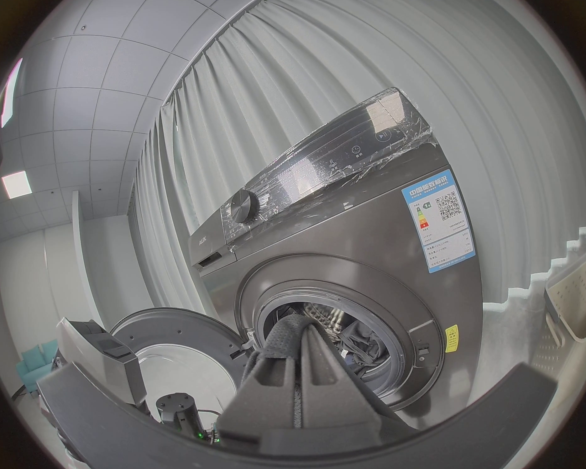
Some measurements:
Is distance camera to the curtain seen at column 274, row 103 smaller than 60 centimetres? no
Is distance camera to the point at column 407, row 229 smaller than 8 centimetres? no
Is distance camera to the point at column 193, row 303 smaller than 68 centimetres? no
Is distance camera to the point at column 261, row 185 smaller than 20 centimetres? no
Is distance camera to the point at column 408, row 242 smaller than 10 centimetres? no
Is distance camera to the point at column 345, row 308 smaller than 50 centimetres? yes
